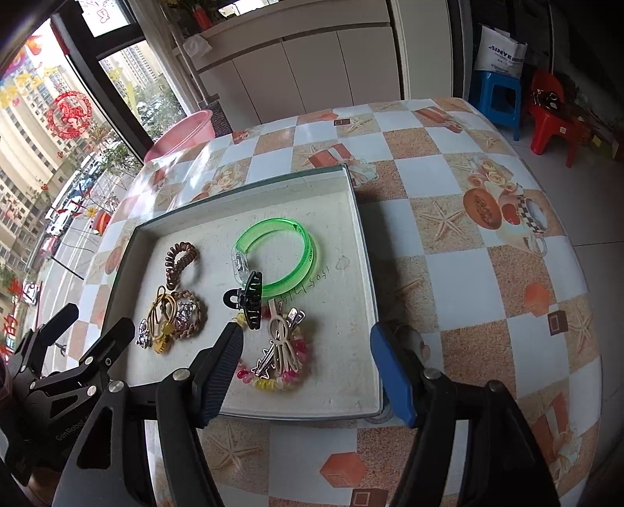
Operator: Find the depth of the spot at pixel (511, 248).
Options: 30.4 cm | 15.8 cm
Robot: 15.8 cm
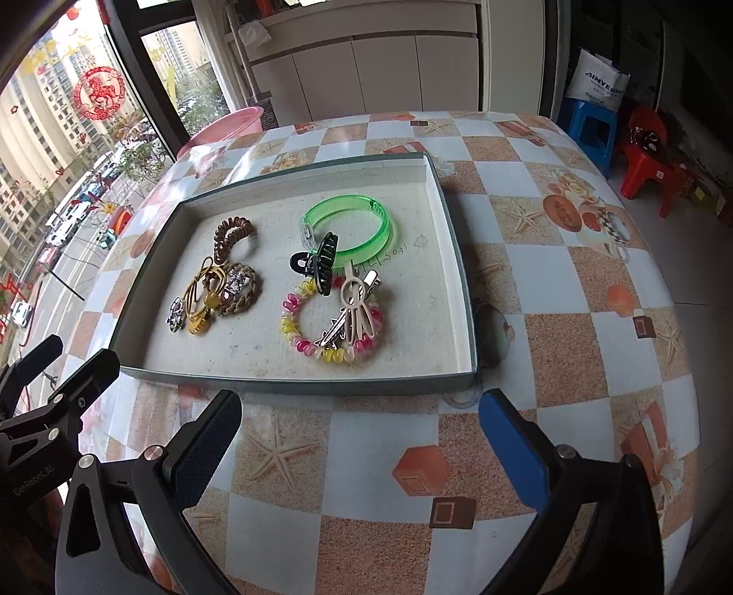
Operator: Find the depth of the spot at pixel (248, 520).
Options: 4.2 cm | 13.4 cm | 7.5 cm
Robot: 13.4 cm
